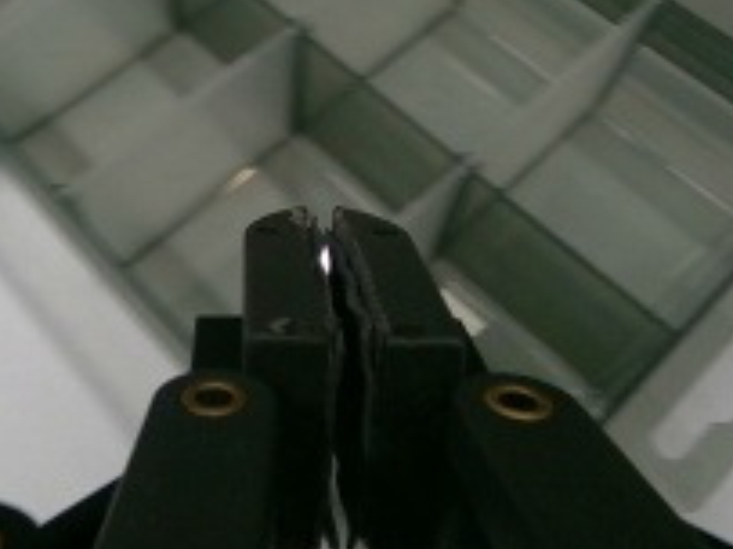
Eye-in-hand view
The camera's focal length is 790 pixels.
**Question:** How far is the surface at (348, 157) located from the surface at (467, 211) in cm? Tell me briefly.
**Answer:** Around 3.8 cm.

**Question:** Are the camera and the surface at (301, 84) less than 10 cm apart?
**Answer:** no

**Question:** Checking: how far is the surface at (348, 157) from my camera right now in cm? Answer in a sentence.
**Answer:** It's 19.2 cm away.

**Question:** How far into the scene is the surface at (131, 113), counting from the camera in cm? Answer in a sentence.
**Answer:** It's about 20.0 cm away.

**Question:** what depth is the surface at (290, 366) at
I need it in cm. Answer in a sentence.
**Answer:** It's 7.0 cm away.

**Question:** In terms of distance to the camera, which is greater: the surface at (467, 211) or the surface at (716, 142)? Answer in a sentence.
**Answer:** The more distant is the surface at (716, 142).

**Question:** Tell me if the surface at (500, 120) is nearer to the camera than 17 cm.
**Answer:** no

